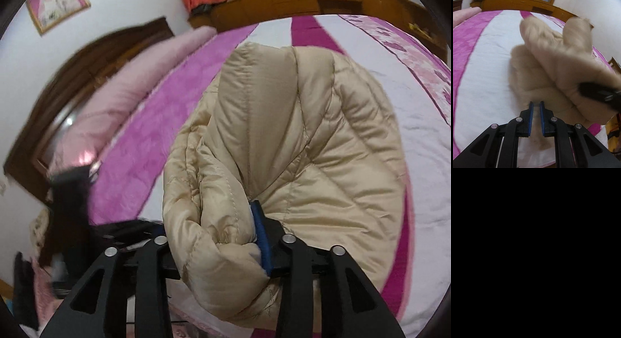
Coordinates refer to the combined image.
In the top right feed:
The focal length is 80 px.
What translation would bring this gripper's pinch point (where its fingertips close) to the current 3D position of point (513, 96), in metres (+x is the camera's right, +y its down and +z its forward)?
(-0.051, -0.007, 0.045)

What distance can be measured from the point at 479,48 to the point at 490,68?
0.448 ft

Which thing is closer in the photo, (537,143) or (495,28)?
(537,143)

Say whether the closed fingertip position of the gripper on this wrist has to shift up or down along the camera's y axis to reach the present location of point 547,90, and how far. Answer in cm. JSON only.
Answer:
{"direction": "up", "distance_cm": 2.6}

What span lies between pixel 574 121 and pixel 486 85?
8.02 inches

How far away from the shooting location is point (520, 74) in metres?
0.133

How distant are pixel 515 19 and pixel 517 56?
60.0cm

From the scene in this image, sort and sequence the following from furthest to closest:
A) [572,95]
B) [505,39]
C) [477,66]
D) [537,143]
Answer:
[505,39]
[477,66]
[537,143]
[572,95]

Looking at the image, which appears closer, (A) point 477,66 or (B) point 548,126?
(B) point 548,126

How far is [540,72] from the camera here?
0.137 metres

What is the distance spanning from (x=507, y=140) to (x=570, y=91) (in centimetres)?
9.3

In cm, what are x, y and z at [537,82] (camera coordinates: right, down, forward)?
(0.1, -0.2, 12.9)

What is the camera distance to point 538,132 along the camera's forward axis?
0.422ft

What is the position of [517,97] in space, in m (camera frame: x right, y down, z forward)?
(-0.044, 0.030, 0.178)

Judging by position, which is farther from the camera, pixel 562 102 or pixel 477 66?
pixel 477 66

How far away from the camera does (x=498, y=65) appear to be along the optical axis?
21.3 cm

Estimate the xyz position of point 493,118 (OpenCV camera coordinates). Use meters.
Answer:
(-0.089, 0.070, 0.137)

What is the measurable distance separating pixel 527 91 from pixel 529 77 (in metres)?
0.024

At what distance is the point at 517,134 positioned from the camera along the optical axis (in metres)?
0.060

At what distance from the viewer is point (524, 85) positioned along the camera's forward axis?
12.6 cm

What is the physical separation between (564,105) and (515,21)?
651 mm

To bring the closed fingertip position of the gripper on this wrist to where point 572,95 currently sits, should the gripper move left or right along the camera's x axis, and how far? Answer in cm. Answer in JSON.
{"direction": "right", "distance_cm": 5.1}

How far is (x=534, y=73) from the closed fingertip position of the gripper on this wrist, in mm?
55

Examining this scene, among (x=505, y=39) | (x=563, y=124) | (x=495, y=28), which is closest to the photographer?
(x=563, y=124)

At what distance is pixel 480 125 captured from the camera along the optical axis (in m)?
0.116

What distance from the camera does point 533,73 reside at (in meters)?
0.136

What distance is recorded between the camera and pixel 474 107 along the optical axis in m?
0.131
